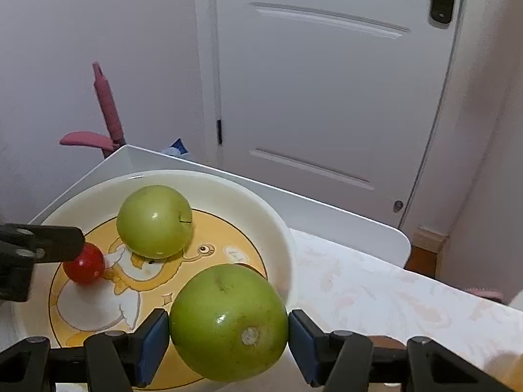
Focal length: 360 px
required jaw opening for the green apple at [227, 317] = 43 millimetres
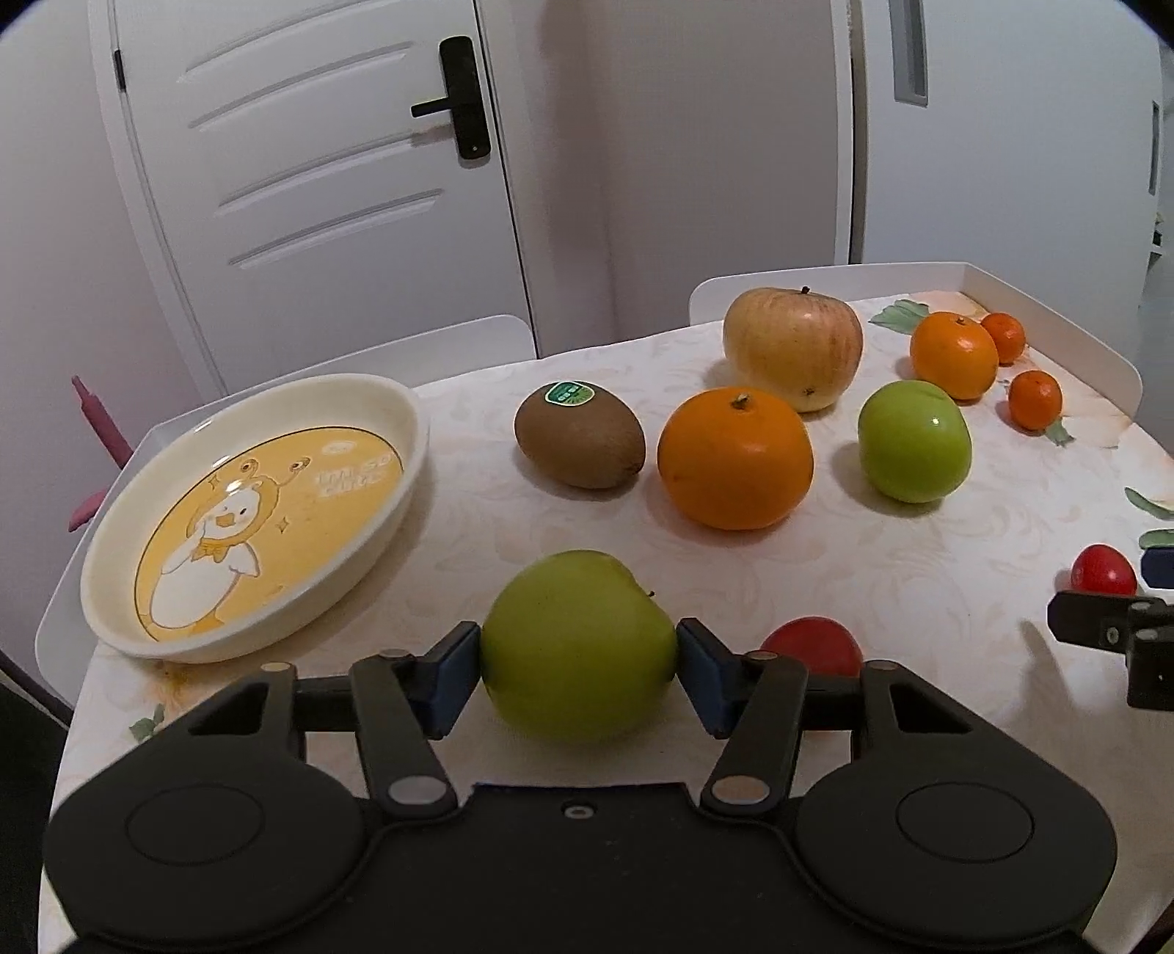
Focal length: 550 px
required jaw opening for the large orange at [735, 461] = 60 millimetres
